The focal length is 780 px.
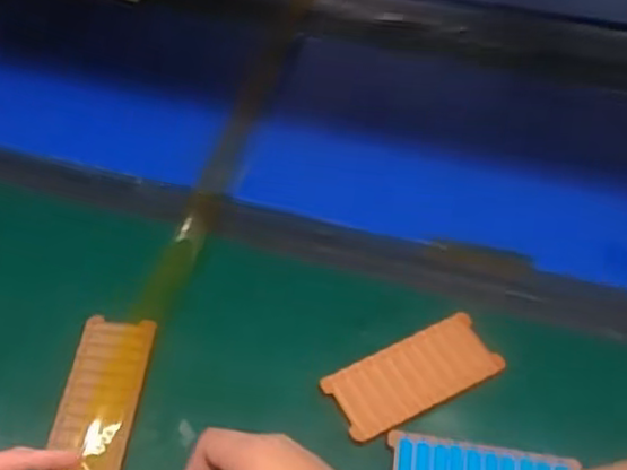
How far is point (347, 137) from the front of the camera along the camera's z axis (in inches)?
44.70

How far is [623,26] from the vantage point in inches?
42.58

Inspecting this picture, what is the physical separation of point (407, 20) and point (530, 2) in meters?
0.183

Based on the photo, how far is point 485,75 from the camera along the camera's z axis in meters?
1.157

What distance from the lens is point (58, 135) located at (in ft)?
4.217

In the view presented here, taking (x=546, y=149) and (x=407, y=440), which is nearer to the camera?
(x=407, y=440)

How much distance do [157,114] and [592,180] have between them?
0.716 metres

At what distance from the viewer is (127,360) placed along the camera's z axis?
798 mm

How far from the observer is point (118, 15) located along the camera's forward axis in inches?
49.33

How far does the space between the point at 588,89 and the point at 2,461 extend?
3.007 ft

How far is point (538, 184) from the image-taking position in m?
1.056

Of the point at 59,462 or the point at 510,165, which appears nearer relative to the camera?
the point at 59,462

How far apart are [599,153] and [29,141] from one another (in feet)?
2.874

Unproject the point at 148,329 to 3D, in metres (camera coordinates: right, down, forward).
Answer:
(-0.175, 0.100, 0.818)

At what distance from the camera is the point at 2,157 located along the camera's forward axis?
100.0cm

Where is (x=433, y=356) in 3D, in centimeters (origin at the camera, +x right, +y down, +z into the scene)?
(12.3, 12.5, 80.9)

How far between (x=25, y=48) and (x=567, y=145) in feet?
2.736

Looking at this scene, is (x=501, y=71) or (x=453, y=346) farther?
(x=501, y=71)

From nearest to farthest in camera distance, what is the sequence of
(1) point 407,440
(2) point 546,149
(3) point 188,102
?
(1) point 407,440
(2) point 546,149
(3) point 188,102

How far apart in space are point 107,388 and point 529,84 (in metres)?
0.739

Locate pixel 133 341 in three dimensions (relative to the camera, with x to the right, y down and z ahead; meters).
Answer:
(-0.188, 0.112, 0.807)

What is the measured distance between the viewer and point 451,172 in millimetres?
1104

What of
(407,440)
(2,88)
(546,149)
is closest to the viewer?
(407,440)
